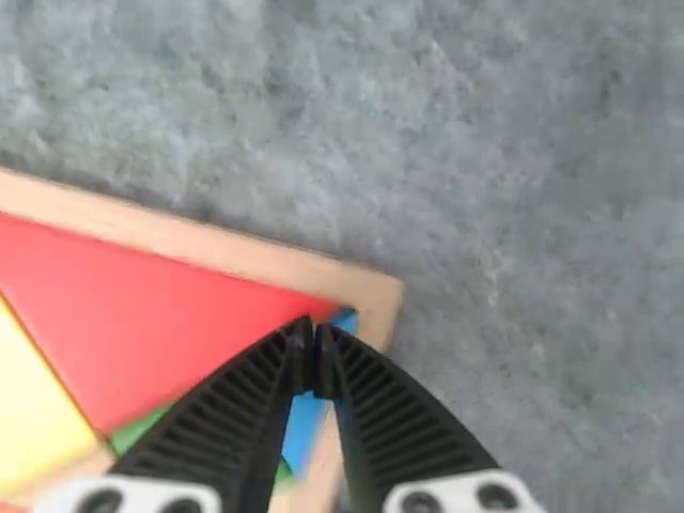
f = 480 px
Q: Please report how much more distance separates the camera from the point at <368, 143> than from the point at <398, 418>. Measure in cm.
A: approximately 3.8 centimeters
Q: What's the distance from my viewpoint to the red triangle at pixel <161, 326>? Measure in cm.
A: approximately 12.8 centimeters
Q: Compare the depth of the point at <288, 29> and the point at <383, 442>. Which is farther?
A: the point at <288, 29>
